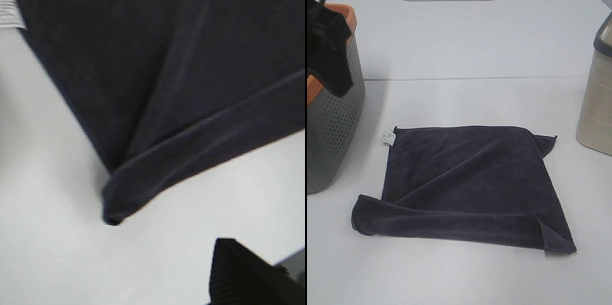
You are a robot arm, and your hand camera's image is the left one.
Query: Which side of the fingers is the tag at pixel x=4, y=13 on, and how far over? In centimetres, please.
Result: 8.7 left
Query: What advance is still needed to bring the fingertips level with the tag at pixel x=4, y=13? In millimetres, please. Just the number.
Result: 281
